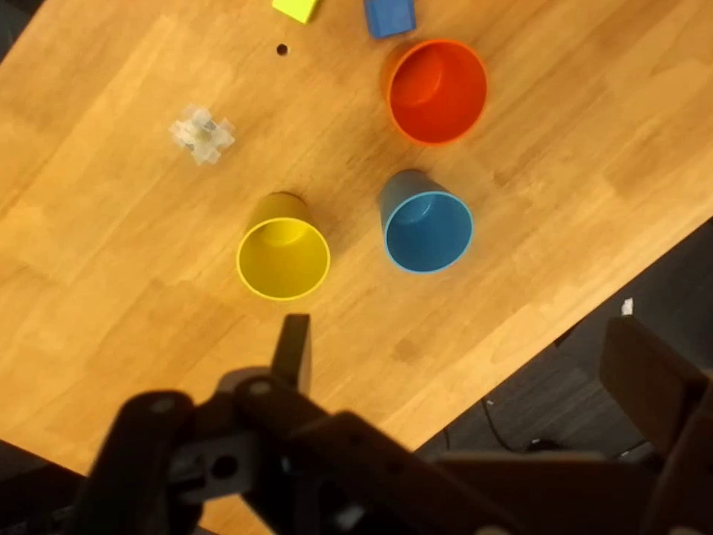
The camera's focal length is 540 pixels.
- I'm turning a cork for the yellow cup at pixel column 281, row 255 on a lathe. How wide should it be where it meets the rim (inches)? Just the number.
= 2.8
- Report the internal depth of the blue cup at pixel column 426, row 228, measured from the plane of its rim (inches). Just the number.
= 3.2
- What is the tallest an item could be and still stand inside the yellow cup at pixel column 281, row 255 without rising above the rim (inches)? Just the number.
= 3.2
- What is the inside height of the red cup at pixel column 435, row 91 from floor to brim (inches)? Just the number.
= 3.1
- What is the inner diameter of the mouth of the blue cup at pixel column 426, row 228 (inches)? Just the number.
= 2.9
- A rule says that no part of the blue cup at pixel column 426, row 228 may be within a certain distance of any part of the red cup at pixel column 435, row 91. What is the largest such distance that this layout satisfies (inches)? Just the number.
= 1.3
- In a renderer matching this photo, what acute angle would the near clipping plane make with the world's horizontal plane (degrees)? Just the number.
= 30
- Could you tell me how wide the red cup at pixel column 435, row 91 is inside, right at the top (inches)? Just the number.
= 2.8
